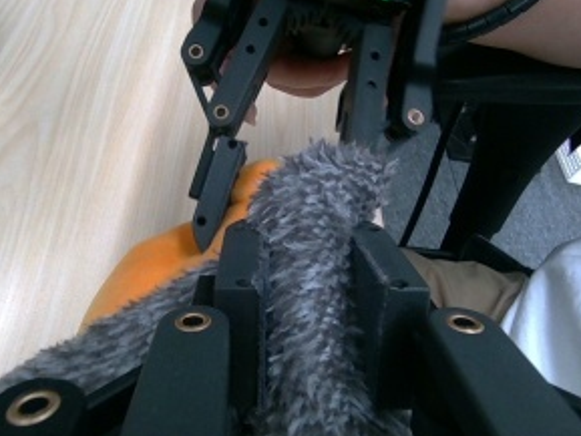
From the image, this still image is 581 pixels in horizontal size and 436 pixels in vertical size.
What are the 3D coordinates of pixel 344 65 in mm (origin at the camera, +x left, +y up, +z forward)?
(-23, 66, 192)

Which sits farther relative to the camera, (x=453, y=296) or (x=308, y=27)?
(x=453, y=296)

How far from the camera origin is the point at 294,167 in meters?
0.11

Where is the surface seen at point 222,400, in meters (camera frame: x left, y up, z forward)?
(0.009, -0.023, 0.054)

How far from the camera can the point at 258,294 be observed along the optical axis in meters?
0.08

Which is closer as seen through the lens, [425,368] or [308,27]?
[425,368]

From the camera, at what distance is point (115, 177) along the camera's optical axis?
26.9 cm

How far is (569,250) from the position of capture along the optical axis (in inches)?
14.77

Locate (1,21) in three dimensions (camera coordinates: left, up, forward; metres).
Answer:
(0.235, 0.160, 0.339)

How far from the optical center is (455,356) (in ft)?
0.21

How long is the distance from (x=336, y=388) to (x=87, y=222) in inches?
8.34

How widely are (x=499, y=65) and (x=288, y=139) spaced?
167mm

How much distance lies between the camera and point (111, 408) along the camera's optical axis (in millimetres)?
64

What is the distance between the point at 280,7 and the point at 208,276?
0.330 ft

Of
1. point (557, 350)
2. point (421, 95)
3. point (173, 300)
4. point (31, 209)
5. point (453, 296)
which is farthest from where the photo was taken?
point (453, 296)

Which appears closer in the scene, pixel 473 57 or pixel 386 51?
pixel 386 51

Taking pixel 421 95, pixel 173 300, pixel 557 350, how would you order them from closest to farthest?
pixel 173 300, pixel 421 95, pixel 557 350

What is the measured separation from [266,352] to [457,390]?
1.41 inches

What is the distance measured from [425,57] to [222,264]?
10.8cm

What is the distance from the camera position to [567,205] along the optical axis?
133.4 centimetres

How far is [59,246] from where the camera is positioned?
0.23 metres

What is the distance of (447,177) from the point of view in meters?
1.32

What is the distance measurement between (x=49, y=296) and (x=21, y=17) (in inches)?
10.39
